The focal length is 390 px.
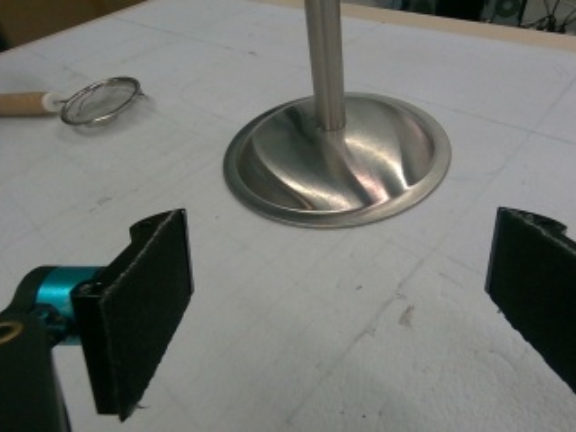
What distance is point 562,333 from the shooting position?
0.075m

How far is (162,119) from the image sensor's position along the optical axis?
1.068 ft

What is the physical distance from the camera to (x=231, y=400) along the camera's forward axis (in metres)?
0.149

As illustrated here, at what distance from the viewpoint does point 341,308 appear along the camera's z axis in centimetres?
17.0

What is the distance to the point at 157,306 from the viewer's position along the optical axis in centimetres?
8.3

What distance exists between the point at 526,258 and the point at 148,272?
3.20 inches

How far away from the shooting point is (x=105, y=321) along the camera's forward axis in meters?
0.064

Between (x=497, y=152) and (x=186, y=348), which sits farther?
(x=497, y=152)

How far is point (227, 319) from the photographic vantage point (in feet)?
0.576

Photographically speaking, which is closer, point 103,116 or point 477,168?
point 477,168

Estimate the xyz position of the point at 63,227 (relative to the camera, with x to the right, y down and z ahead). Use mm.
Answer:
(-137, 7, 241)

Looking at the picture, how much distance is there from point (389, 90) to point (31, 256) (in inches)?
10.56

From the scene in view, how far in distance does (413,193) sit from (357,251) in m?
0.049

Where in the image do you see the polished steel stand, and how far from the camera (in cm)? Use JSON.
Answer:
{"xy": [335, 162], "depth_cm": 23.2}

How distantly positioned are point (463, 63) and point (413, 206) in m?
0.182

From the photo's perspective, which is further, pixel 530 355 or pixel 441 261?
pixel 441 261

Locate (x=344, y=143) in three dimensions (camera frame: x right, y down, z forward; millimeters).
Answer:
(35, -45, 241)

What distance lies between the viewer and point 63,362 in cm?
17.2
